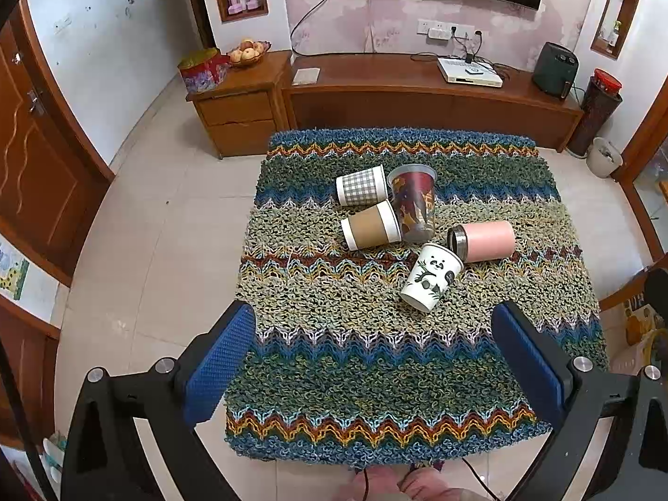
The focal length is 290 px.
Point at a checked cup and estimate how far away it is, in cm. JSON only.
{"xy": [361, 185], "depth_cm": 48.8}
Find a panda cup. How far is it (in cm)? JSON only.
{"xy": [432, 276], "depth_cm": 39.2}
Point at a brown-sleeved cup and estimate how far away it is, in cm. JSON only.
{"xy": [371, 226], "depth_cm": 44.1}
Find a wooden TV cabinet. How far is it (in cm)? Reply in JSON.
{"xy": [417, 96], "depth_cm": 132.0}
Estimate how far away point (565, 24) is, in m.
1.168
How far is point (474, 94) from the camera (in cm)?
129.6
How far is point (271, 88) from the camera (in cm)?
116.6
